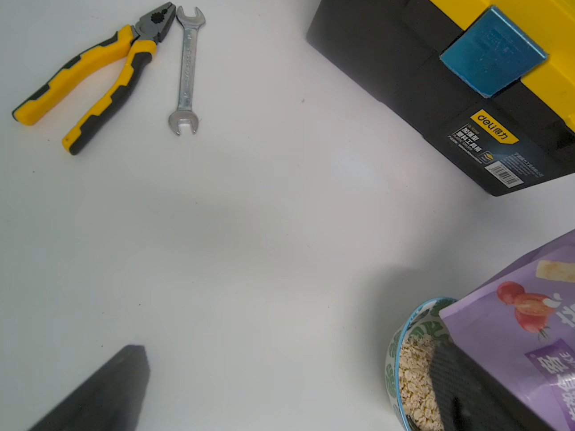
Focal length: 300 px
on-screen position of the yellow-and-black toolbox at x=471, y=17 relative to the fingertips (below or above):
Above
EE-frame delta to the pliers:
Left: 14.1cm, up: 7.5cm, forward: 24.2cm
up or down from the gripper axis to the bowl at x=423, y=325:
Down
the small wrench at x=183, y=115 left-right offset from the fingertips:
Left: 9.8cm
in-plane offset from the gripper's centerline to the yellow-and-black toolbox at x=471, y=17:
Right: 16.0cm, up: 9.3cm
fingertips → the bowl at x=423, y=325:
22.9cm
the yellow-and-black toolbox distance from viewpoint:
26.0cm
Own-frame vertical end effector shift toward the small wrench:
Up
